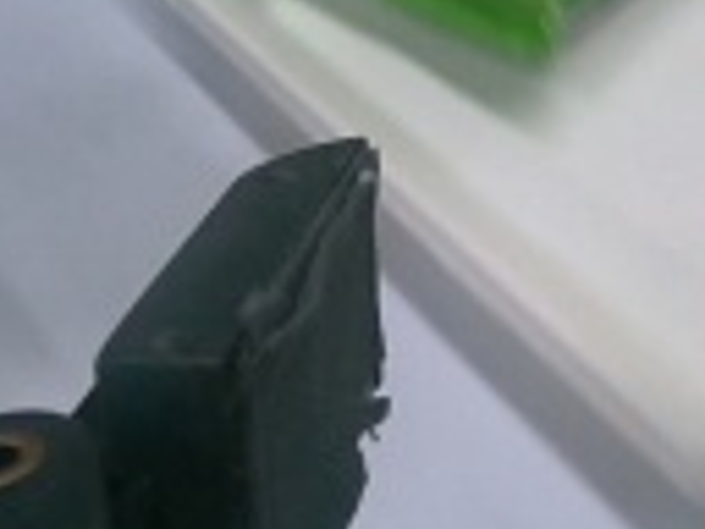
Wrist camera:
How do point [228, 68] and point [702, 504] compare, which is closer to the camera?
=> point [702, 504]
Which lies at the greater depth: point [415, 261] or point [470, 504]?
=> point [415, 261]
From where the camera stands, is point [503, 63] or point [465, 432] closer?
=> point [465, 432]
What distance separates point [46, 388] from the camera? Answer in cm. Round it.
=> 28 cm
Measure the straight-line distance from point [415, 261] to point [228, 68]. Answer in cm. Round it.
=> 10 cm
